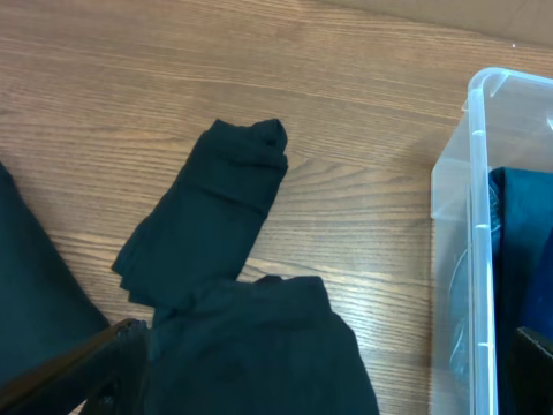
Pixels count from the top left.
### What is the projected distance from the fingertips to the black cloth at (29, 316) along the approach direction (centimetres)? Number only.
15

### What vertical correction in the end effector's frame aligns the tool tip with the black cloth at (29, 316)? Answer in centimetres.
13 down

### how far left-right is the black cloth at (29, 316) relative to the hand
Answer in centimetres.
23 to the left

